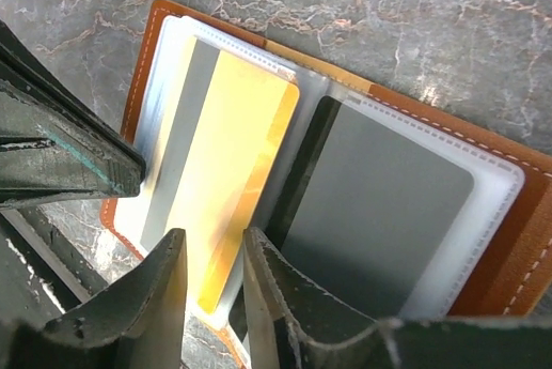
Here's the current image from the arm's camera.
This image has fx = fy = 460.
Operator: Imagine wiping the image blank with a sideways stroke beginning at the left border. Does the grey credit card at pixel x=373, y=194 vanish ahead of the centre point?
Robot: no
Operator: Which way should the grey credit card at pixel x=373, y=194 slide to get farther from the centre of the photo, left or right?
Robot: right
